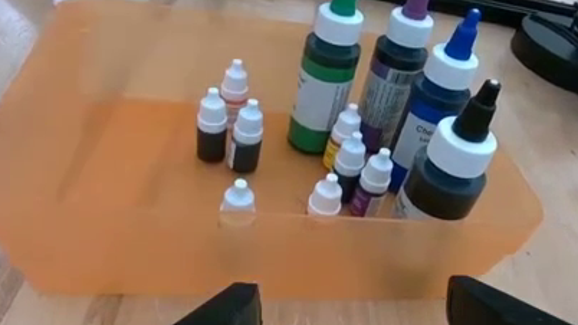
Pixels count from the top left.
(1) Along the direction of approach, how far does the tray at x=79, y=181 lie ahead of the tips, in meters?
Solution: Roughly 0.162 meters ahead of the tips.
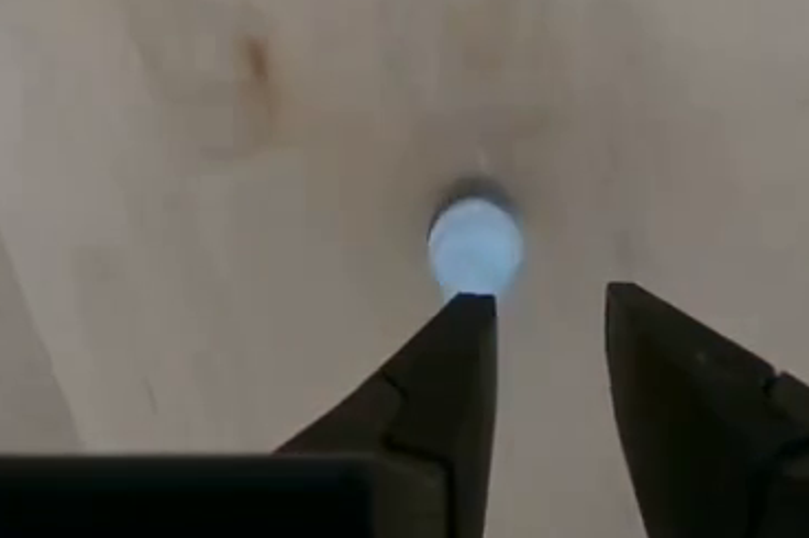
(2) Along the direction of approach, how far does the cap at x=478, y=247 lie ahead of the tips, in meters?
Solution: Roughly 0.034 meters ahead of the tips.
